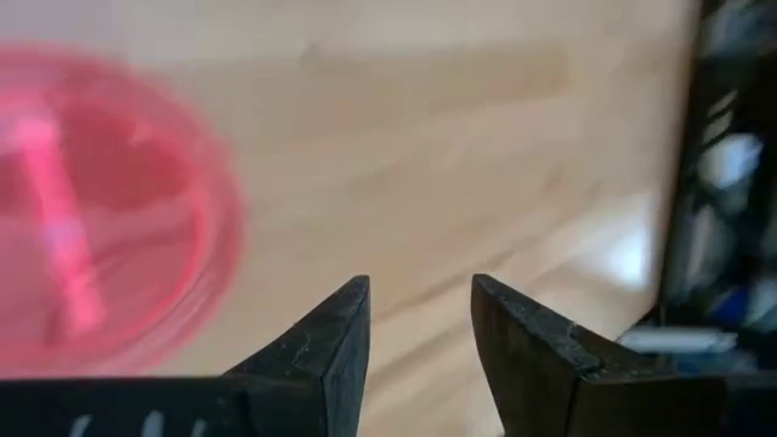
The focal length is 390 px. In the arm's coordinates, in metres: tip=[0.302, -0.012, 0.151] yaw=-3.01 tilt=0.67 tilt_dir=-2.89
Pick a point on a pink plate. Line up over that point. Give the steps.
Pink plate: pixel (103, 211)
Where the gripper would land: (249, 201)
Offset right in the picture ≈ -0.067 m
Offset up in the picture ≈ 0.005 m (measured parallel to the ground, though from here the point appears below the landing spot)
Picture right, in the arm's axes = (cos(yaw), sin(yaw)) = (cos(-3.01), sin(-3.01)) = (-0.991, -0.131)
Picture up, in the arm's axes = (-sin(yaw), cos(yaw)) = (0.131, -0.991)
Move = offset right · picture right + offset up · picture up = -0.067 · (-0.991, -0.131) + 0.005 · (0.131, -0.991) = (0.067, 0.004) m
Target = tip + move = (0.302, -0.012) + (0.067, 0.004) = (0.369, -0.008) m
Length of the move = √(0.067² + 0.004²) = 0.067 m
Lined up already (within 0.02 m)? 0.067 ≥ 0.02, so no
